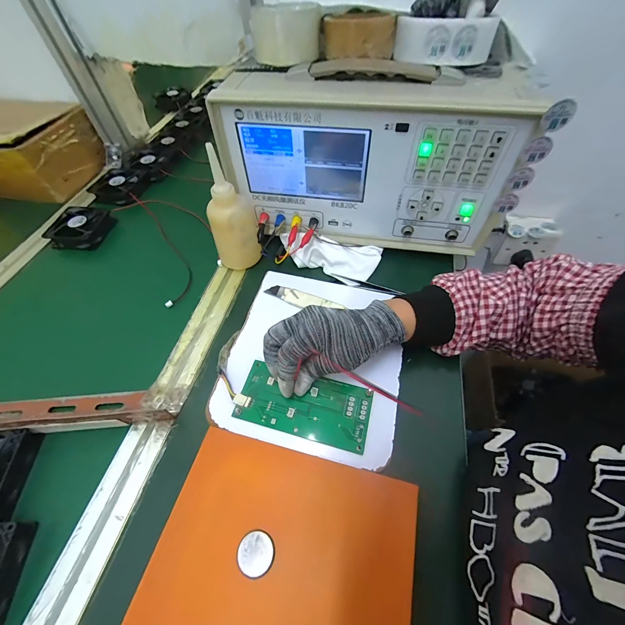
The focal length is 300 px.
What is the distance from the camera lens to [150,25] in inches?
17.89

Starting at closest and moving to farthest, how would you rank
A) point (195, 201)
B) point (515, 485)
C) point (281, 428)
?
point (515, 485) → point (281, 428) → point (195, 201)

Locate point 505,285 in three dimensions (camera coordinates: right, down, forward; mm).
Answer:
(210, -29, 325)

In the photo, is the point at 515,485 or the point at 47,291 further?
the point at 47,291

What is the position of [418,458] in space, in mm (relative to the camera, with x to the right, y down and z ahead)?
(112, 155, 315)

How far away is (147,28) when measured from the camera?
458 mm

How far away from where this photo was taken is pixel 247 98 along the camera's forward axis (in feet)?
1.048

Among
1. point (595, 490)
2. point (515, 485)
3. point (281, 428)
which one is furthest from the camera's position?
point (281, 428)

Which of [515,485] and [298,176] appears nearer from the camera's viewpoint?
[515,485]

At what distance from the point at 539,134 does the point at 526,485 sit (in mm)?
313

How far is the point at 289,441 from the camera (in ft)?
0.949

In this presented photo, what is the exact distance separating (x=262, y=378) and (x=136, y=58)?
0.569m

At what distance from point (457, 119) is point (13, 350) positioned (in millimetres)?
638

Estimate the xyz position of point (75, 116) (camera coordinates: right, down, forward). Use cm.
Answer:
(-43.8, -36.3, 55.3)

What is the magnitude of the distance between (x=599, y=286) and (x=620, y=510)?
182 millimetres

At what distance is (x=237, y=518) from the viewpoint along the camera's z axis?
0.262 meters

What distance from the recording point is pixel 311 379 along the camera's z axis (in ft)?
1.003

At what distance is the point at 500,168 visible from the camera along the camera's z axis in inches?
13.19

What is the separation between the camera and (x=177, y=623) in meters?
0.219

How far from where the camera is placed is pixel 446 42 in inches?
12.34

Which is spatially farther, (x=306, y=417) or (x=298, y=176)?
(x=298, y=176)

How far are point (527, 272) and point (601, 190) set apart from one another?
1.128 feet

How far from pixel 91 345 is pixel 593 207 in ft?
2.907
